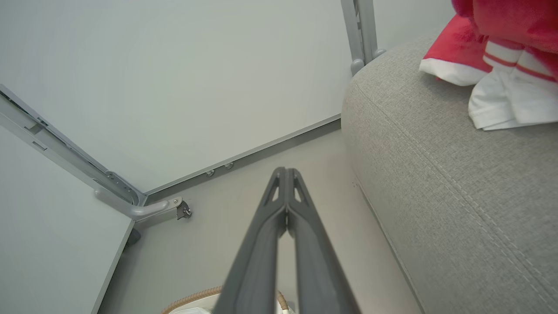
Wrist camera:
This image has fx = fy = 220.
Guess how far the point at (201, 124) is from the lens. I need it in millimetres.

The camera sees the point at (201, 124) at a depth of 723 millimetres.

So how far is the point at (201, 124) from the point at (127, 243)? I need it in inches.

distance from the point at (201, 124) to the point at (127, 243) is roughly 21.9 inches

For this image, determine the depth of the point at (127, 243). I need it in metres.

From where the picture was taken, the point at (127, 243) is about 0.812 metres away.

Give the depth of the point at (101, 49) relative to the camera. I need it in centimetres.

From where the picture was taken, the point at (101, 49) is about 54.3 centimetres away.

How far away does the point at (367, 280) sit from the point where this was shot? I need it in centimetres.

The range from the camera to the point at (367, 280) is 44.6 centimetres.

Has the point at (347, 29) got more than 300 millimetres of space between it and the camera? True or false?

True

